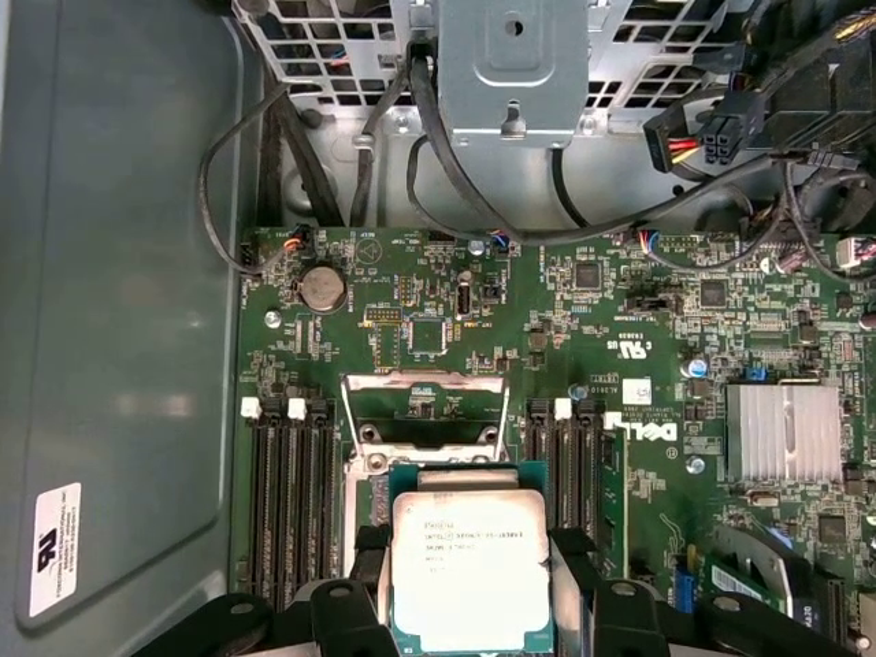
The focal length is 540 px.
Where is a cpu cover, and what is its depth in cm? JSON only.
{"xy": [420, 408], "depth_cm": 24.9}
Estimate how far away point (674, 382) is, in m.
0.248
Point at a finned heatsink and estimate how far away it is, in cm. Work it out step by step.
Pixel: (780, 431)
Edges: (727, 433), (841, 433)
Size in pixels = 841 - 727 = 114 px
Real size ≈ 4.7 cm
Distance = focal length × real size / size in pixels = 540 × 4.7 / 114 = 22.3 cm
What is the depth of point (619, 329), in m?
0.250
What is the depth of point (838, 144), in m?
0.199
